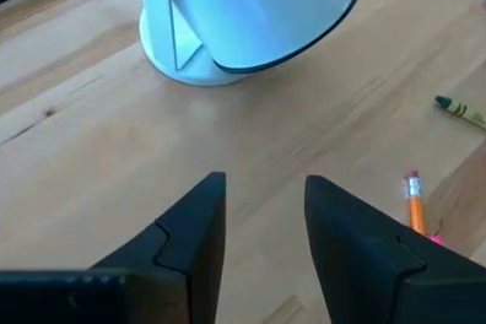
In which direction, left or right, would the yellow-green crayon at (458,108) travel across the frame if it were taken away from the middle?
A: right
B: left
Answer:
A
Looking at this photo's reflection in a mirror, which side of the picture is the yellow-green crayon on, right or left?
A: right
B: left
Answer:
B
